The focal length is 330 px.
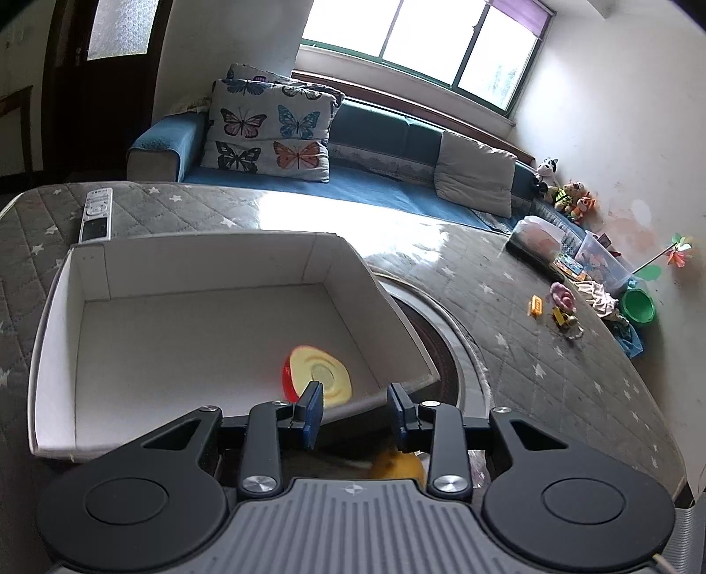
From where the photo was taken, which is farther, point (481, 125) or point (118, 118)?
point (481, 125)

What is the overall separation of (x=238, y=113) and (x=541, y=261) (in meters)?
1.366

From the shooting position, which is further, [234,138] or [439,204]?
[439,204]

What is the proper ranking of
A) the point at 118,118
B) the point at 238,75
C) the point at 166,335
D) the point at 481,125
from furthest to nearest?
the point at 481,125 > the point at 118,118 > the point at 238,75 > the point at 166,335

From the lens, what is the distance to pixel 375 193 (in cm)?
154.4

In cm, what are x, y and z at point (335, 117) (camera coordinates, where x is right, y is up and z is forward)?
(-11.2, 105.7, 156.9)

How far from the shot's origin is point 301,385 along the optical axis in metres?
0.229

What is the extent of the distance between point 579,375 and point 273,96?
154.7cm

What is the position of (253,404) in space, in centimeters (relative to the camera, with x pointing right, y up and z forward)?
(-8.1, -7.3, 24.2)

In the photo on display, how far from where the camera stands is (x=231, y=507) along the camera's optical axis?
0.054 meters

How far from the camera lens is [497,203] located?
192.6 cm

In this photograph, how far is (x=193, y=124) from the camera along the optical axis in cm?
110.2

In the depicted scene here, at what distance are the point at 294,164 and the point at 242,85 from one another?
1.564 feet

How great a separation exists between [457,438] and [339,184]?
61.31 inches

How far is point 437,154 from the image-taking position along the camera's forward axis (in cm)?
183.3

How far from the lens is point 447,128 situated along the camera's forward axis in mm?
2070

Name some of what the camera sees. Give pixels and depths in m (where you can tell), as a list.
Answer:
- quilted worktop (552, 353): 0.429 m
- yellow disc (320, 373)

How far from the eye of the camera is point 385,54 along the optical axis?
6.569 feet
